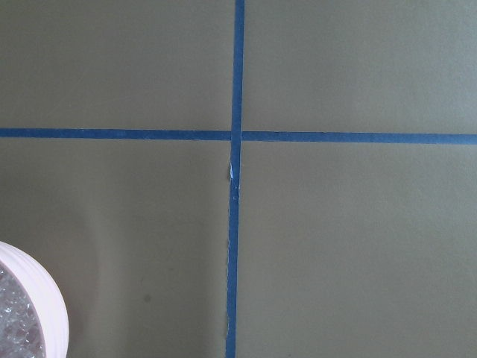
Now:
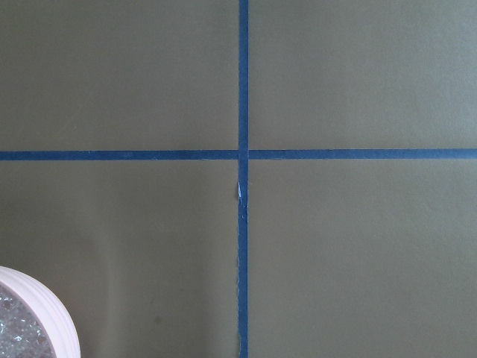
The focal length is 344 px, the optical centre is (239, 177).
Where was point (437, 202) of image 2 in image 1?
[432, 188]
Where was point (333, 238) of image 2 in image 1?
[324, 221]
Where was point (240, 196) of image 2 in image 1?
[232, 177]
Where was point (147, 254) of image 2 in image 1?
[138, 233]
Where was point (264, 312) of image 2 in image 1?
[253, 293]
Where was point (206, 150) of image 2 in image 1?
[198, 130]
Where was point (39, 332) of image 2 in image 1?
[28, 305]
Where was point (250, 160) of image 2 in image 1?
[242, 142]
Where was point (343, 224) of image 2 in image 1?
[335, 207]
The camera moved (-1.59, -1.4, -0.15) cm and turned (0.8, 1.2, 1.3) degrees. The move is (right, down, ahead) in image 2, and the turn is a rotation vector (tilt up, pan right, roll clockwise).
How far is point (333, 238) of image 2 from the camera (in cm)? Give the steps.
Match in image 1: (324, 221)
Lens distortion: small
Corrected for the turn = (324, 221) rotated by (-0.8, -1.2, -1.3) degrees = (318, 224)
Shift in x = 318 - 333 = -15 px
Pixels from centre = 318 - 239 = 79 px
Depth = (focal length * move right - pixels from centre * move ahead) / shift = (344 * (-1.59) - 79 * (-0.15)) / (-15) = (-546.96 - (-11.85)) / (-15) = -535.11 / (-15) = 35.7 cm
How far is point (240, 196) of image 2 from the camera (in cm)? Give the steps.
Match in image 1: (232, 177)
Lens distortion: small
Corrected for the turn = (232, 177) rotated by (-0.8, -1.2, -1.3) degrees = (225, 182)
Shift in x = 225 - 240 = -15 px
Pixels from centre = 225 - 239 = -14 px
Depth = (focal length * move right - pixels from centre * move ahead) / shift = (344 * (-1.59) - (-14) * (-0.15)) / (-15) = (-546.96 - 2.1) / (-15) = -549.06 / (-15) = 36.6 cm
